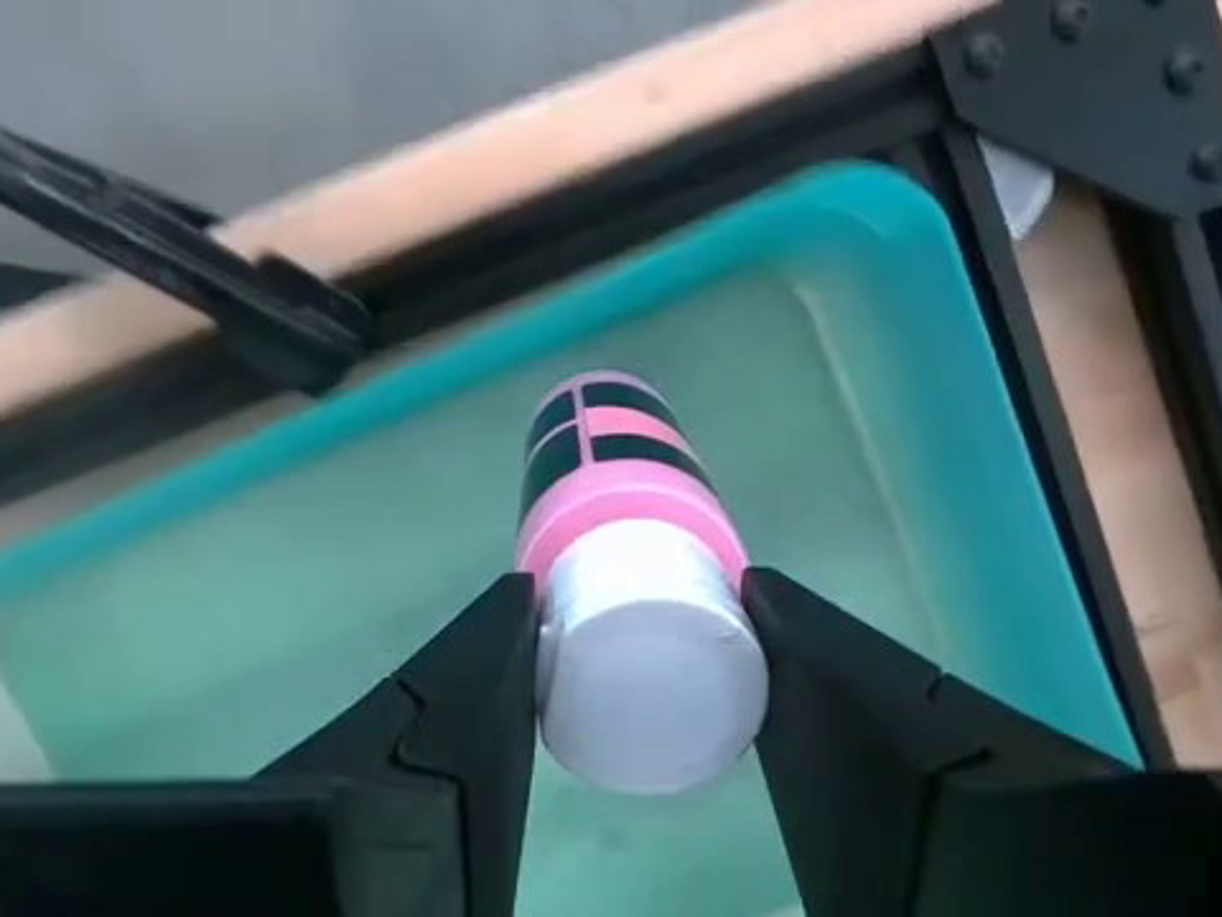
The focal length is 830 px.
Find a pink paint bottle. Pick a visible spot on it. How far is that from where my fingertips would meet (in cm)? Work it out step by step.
Where the fingertips would meet: pixel (651, 599), depth ≈ 10.9 cm
Pink paint bottle: pixel (653, 678), depth ≈ 8.6 cm
Ahead = object depth − fingertip depth = 8.6 − 10.9 = -2.3 cm
Right of the fingertips ≈ -0.2 cm
Down from the fingertips ≈ 0.5 cm
Straight-line distance = √(ahead² + right² + down²) = √((-2.3)² + (-0.2)² + 0.5²) = 2.4 cm
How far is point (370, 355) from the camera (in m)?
0.195
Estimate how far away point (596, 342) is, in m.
0.210
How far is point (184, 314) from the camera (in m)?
0.196
